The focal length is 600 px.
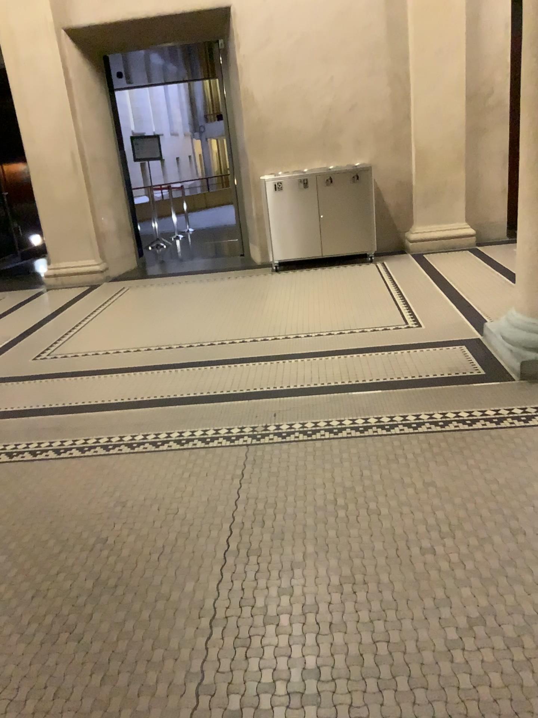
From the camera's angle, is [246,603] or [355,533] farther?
[355,533]

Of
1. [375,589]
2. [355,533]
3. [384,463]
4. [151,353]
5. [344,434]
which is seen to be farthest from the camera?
[151,353]

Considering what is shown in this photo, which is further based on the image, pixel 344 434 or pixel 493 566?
pixel 344 434

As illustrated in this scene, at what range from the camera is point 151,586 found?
1979 mm

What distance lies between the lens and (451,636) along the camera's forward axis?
166 centimetres

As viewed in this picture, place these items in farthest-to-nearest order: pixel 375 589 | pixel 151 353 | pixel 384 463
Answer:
pixel 151 353 → pixel 384 463 → pixel 375 589

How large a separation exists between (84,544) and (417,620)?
123 cm

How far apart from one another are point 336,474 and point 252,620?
86 centimetres

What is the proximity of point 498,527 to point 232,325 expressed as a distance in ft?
9.90

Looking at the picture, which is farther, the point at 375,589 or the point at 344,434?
the point at 344,434

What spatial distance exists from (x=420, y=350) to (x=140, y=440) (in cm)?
185

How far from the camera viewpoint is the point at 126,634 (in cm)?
180

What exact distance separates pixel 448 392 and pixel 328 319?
5.42 feet

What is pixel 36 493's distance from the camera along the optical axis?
2.64 metres

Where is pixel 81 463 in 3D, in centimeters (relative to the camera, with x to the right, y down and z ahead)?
(-90, 54, 288)

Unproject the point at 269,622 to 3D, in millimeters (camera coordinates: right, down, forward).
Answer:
(4, 806, 1779)

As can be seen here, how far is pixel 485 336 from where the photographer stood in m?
3.75

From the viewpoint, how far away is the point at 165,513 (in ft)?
7.81

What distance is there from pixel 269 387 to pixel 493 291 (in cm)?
224

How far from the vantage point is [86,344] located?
4625mm

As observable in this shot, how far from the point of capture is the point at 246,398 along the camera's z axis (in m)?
3.40

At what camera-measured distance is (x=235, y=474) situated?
2629 mm

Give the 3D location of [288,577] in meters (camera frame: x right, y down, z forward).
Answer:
(0.07, 0.74, 1.95)
